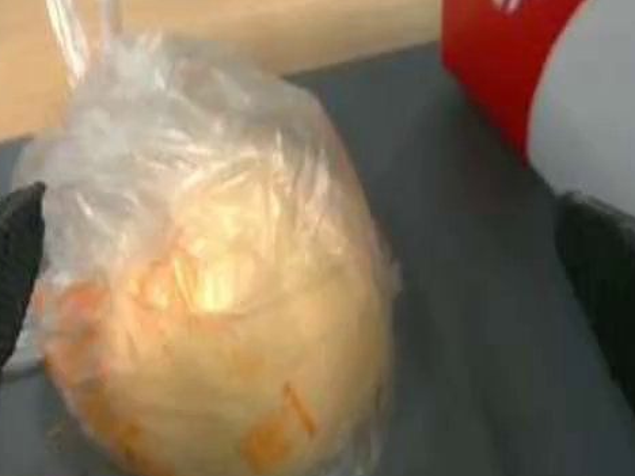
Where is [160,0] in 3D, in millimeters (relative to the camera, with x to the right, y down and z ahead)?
(-100, -113, 404)

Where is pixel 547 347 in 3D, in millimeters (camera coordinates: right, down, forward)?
(58, 21, 177)

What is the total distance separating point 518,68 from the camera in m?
0.204

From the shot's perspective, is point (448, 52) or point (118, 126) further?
point (448, 52)

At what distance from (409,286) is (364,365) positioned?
0.043 metres

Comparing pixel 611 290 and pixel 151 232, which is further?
pixel 151 232

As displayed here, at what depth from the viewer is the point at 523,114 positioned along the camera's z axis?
211mm

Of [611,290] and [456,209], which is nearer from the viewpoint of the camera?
[611,290]

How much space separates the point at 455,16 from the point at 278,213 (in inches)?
5.28

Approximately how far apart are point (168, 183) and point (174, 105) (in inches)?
0.52

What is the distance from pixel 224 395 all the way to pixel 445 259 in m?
0.086

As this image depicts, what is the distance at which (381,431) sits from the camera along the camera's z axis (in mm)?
164

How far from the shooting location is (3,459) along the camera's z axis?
6.69 inches

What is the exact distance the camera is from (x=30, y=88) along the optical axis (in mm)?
337

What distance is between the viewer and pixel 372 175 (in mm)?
239

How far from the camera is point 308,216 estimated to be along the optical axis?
0.150 meters

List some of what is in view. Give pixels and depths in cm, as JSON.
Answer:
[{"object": "knotted plastic bag", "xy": [208, 289], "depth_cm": 14.3}]

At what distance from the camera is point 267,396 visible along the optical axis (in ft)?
0.475
